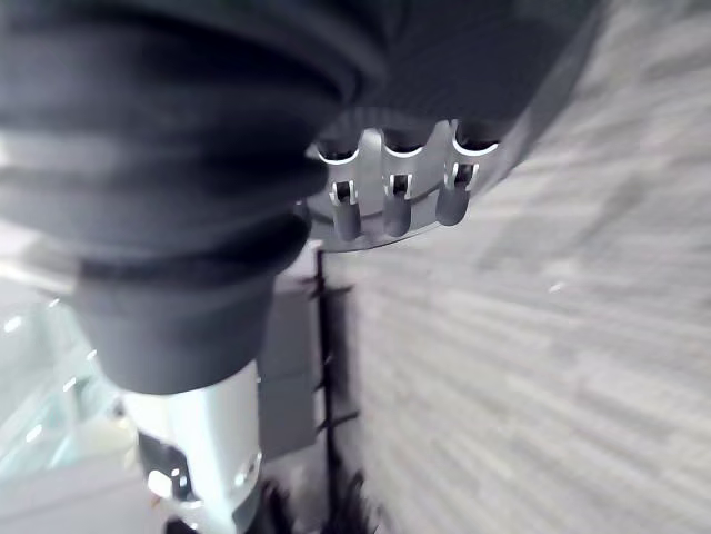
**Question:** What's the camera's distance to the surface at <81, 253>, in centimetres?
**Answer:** 6.8cm

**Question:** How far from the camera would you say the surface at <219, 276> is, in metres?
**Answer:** 0.074m

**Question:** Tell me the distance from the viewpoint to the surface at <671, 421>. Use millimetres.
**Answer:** 595mm

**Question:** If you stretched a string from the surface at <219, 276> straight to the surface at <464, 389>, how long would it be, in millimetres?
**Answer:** 1041mm

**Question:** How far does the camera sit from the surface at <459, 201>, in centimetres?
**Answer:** 14.8cm

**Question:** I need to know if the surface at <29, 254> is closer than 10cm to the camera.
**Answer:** Yep

